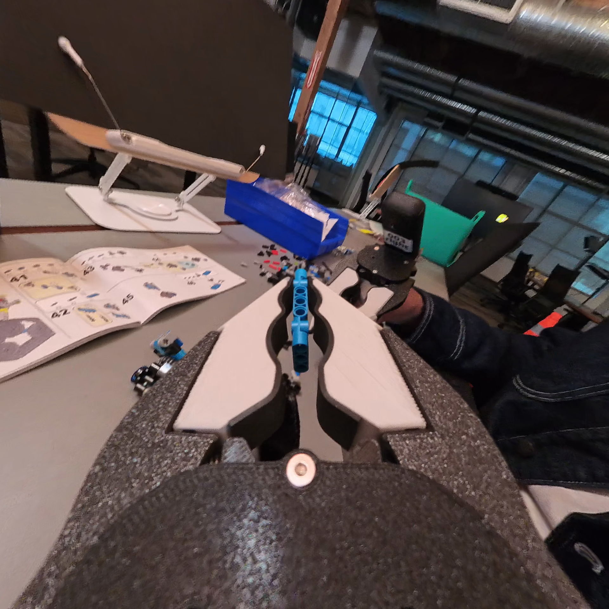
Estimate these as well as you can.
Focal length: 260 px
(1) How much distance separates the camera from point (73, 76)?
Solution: Around 285 millimetres
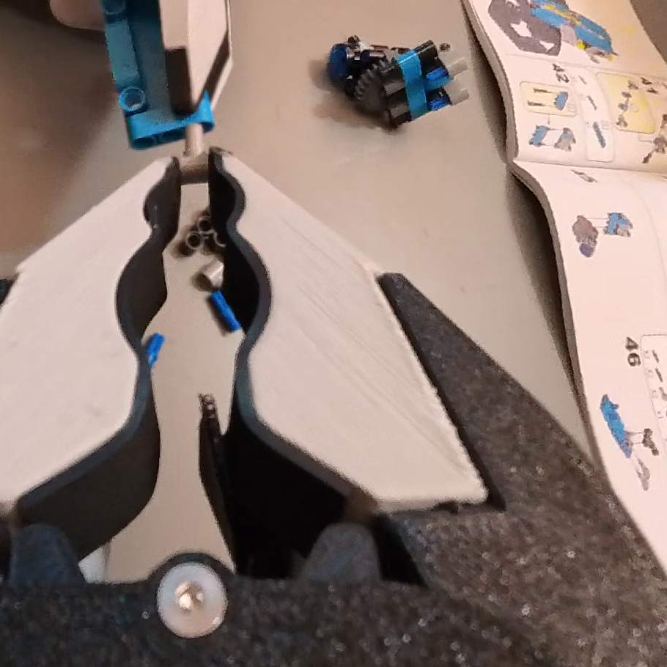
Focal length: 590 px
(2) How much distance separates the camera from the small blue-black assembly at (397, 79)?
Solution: Around 247 millimetres
